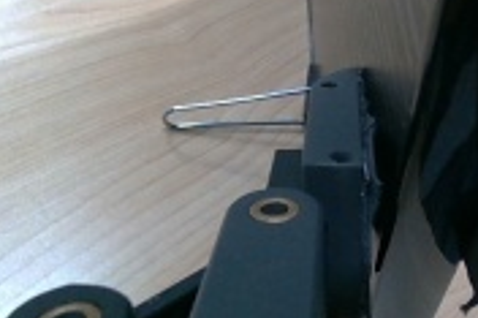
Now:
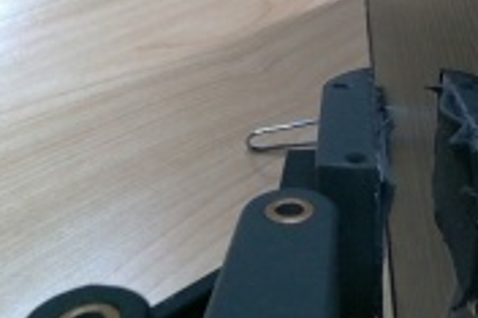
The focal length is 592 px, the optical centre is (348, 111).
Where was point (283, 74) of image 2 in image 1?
[212, 44]
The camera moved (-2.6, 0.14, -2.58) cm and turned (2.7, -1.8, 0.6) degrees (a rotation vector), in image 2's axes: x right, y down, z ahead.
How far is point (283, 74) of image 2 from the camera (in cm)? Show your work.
Match in image 1: (212, 44)
Lens distortion: small
Without the rotation = (212, 44) rotated by (-2.7, 1.8, -0.6) degrees = (231, 74)
Parallax in x = 231 - 283 = -52 px
Pixels from centre = 231 - 348 = -117 px
Depth = (focal length * move right - pixels from centre * move ahead) / parallax = (592 * (-2.6) - (-117) * (-2.58)) / (-52) = (-1539.2 - 301.86) / (-52) = -1841.06 / (-52) = 35.4 cm
